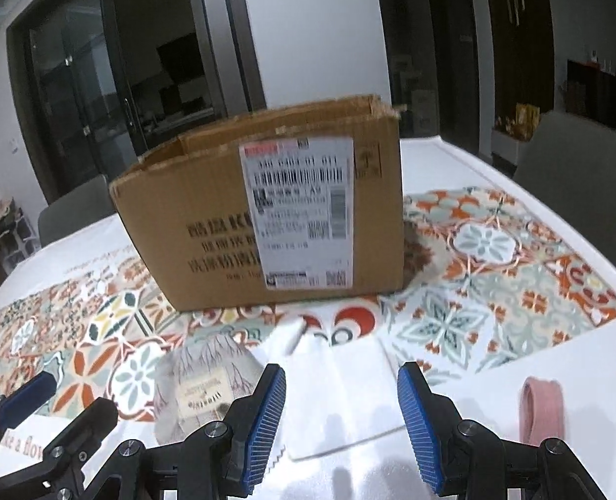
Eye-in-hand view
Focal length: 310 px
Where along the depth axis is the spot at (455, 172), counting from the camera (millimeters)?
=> 459 millimeters.
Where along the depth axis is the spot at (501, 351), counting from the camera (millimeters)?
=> 181 millimeters.
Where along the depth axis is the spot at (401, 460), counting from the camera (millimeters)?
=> 139 millimeters.
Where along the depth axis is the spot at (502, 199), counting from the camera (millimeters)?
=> 360 millimeters.
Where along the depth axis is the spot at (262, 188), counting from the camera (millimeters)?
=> 206 millimeters.
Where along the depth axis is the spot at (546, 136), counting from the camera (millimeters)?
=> 384 millimeters.
